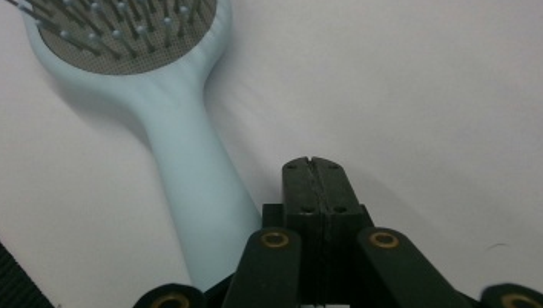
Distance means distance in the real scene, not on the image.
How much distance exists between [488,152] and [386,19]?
8.8 centimetres

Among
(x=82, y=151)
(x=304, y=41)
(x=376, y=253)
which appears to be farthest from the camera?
(x=304, y=41)

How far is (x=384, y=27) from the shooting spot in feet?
0.593

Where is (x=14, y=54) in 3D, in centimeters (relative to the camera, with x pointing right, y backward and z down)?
(-12.3, -16.4, -4.8)

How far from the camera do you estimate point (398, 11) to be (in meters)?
0.185

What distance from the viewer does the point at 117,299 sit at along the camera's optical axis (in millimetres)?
134

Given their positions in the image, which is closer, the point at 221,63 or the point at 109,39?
the point at 109,39

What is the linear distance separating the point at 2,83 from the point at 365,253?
17.9 centimetres

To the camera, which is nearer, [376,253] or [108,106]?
[376,253]

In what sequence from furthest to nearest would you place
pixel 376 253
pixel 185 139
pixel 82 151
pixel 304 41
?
pixel 304 41 → pixel 82 151 → pixel 185 139 → pixel 376 253

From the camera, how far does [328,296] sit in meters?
0.078

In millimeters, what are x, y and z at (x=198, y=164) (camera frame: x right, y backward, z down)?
(-28, -130, 4)

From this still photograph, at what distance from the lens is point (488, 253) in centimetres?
14.5

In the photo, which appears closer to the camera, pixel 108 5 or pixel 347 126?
pixel 108 5

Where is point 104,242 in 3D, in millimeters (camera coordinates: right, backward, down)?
(-70, -142, 38)

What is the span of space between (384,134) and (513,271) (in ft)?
0.275

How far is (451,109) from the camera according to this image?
0.168 metres

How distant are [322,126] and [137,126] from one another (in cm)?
8.8

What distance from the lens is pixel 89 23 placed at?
0.134 m

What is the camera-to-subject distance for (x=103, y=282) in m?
0.137

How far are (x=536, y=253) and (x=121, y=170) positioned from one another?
0.629 ft

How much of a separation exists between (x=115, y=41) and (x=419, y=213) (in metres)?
0.150

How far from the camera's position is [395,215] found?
0.492 feet
